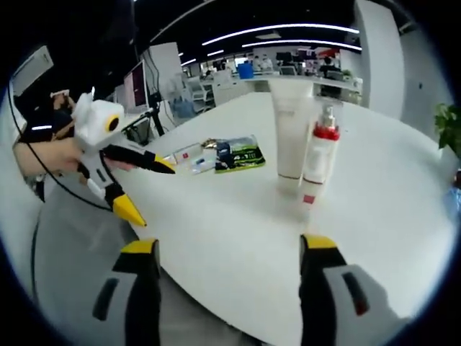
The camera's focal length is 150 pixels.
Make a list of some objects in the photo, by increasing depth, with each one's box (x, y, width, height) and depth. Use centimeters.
- white red pump bottle: [300, 105, 40, 107]; 14.1 cm
- white squeeze tube: [269, 78, 46, 117]; 16.7 cm
- black green packet: [215, 135, 51, 39]; 37.7 cm
- small white packet: [191, 150, 25, 24]; 37.9 cm
- small white packet: [173, 143, 30, 21]; 40.6 cm
- computer monitor: [124, 61, 24, 52]; 54.8 cm
- computer monitor: [326, 71, 18, 10]; 222.6 cm
- computer monitor: [279, 66, 18, 10]; 275.4 cm
- computer monitor: [297, 50, 11, 11]; 314.4 cm
- white office chair: [187, 76, 27, 38]; 314.6 cm
- computer monitor: [276, 52, 16, 10]; 361.2 cm

